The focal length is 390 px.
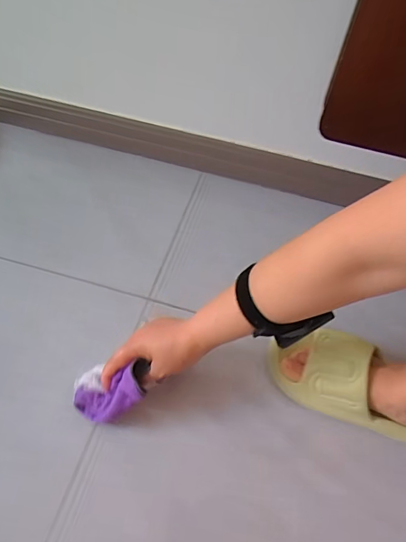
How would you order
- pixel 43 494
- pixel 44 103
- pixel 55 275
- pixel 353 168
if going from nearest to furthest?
pixel 43 494, pixel 55 275, pixel 353 168, pixel 44 103

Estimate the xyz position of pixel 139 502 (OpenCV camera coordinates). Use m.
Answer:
(-0.076, 0.278, 0.473)

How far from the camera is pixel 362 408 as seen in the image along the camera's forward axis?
49.8cm

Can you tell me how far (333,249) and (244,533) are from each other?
368 mm

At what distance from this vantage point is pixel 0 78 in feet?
2.585

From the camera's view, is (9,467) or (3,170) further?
(3,170)

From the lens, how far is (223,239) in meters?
0.723

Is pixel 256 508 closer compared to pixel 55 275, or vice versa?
pixel 256 508

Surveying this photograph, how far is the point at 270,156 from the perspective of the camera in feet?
2.405

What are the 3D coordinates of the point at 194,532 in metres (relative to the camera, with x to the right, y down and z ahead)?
(-0.010, 0.308, 0.465)

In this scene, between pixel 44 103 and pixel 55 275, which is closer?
pixel 55 275

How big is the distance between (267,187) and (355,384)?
429mm

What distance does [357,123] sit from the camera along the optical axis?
593 millimetres

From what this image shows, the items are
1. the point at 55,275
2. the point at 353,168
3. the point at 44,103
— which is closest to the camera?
the point at 55,275

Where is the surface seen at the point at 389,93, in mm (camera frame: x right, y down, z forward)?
(258, -246, 546)

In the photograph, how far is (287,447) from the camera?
0.504 m

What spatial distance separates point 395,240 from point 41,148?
29.37 inches

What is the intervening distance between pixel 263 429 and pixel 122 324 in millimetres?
246

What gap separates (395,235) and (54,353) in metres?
0.470

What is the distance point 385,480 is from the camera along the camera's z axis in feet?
1.637

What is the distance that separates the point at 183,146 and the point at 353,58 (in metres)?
0.357

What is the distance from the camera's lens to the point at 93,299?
613 millimetres

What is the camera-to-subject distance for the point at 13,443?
489mm
